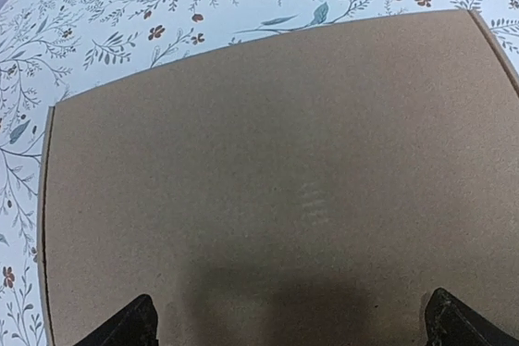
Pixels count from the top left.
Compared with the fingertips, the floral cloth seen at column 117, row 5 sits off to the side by 18 centimetres left.
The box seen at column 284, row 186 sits 5 centimetres from the gripper's fingertips.
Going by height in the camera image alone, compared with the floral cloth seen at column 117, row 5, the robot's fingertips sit lower.
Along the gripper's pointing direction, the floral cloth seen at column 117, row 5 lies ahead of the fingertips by 25 centimetres.
